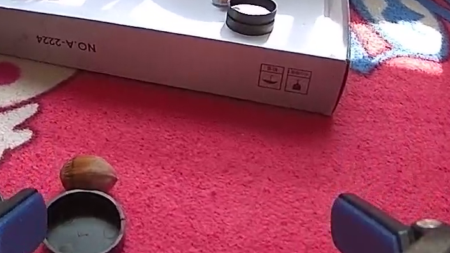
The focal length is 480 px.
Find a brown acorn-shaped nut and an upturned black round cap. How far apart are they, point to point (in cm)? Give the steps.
Brown acorn-shaped nut: at (89, 173), depth ≈ 18.6 cm
Upturned black round cap: at (85, 227), depth ≈ 17.7 cm
Difference in the image plane ≈ 2.0 cm
Depth difference = 18.6 - 17.7 = 0.9 cm
Straight-line distance = √(difference in the image plane² + depth difference²) = √(2.0² + 0.9²) = 2.2 cm
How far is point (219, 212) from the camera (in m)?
0.190
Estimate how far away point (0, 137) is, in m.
0.218
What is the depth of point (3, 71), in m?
0.263
